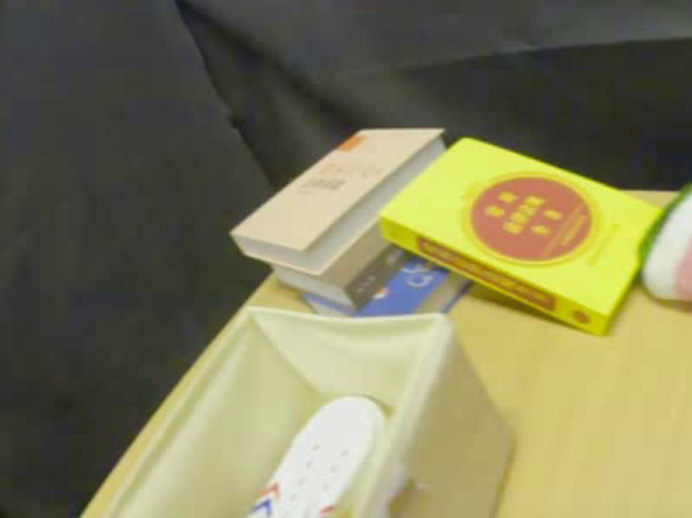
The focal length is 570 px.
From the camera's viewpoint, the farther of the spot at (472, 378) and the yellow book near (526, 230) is the yellow book near (526, 230).
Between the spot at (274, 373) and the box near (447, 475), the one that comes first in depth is the box near (447, 475).
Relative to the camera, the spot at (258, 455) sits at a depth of 43 centimetres.
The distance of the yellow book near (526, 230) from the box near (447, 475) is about 31 centimetres.
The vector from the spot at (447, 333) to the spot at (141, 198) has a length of 88 centimetres.
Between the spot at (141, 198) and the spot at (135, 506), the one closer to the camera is the spot at (135, 506).
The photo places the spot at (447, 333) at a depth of 34 centimetres.
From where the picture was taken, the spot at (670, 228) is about 43 centimetres away.
